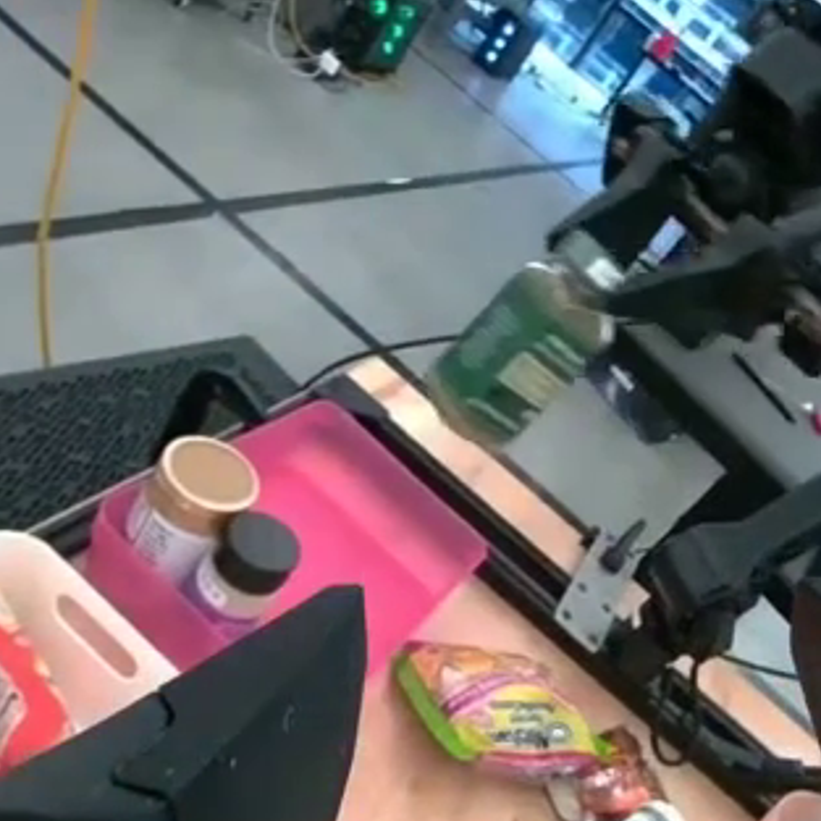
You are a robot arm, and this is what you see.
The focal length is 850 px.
Query: Is the tan-lidded cup closer to the image's right edge than to its left edge?
[A] no
[B] yes
Result: [A] no
Query: Sliding the tan-lidded cup straight sideways out of the frame, which way is the longer trip, right or left?
[A] right
[B] left
Result: [A] right
